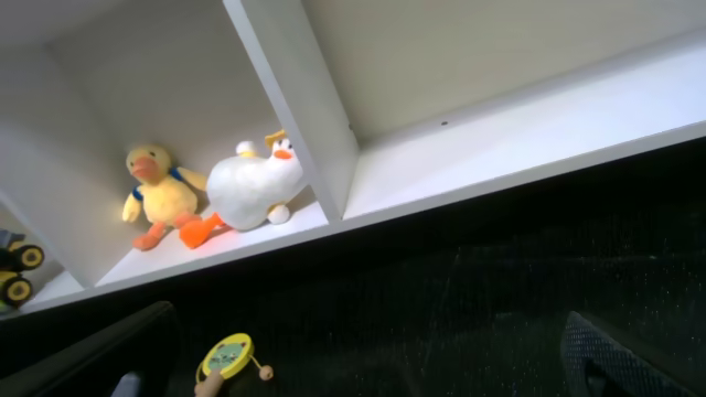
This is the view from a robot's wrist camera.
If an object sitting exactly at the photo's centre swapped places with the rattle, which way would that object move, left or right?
left
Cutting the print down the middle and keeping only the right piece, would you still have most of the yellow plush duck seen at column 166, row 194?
no
